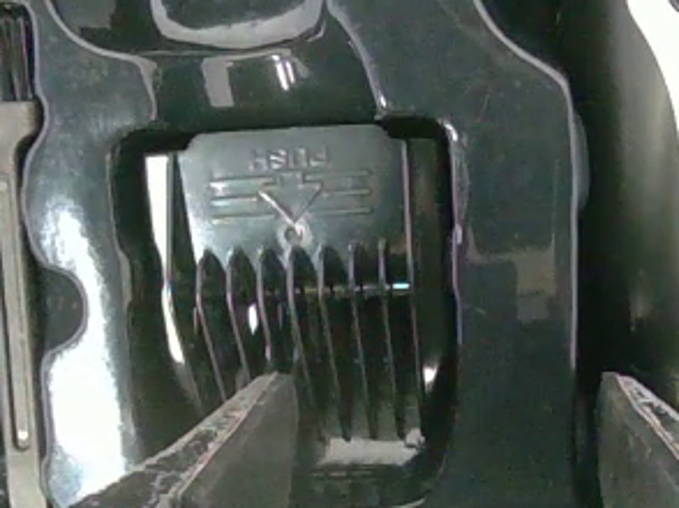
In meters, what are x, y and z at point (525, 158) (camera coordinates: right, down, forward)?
(0.028, -0.014, 0.133)

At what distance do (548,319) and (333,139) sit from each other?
0.138 ft

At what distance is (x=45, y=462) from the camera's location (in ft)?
0.466

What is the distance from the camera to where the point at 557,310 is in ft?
0.441

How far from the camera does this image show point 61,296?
0.464 ft

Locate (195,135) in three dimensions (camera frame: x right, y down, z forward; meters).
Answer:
(-0.021, -0.017, 0.138)

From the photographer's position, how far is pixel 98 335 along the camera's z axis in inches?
5.51

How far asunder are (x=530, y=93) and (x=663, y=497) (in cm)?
6.1

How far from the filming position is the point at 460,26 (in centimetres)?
13.2

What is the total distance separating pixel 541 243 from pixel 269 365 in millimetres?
45

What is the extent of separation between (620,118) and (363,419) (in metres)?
0.061

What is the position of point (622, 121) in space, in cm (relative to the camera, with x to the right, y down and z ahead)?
(4.3, -2.0, 13.3)

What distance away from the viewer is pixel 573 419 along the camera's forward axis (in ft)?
0.442

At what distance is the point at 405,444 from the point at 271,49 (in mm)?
63

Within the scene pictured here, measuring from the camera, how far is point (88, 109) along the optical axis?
0.138 m

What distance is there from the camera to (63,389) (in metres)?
0.141

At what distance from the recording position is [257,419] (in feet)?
0.417

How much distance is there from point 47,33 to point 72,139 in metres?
0.016
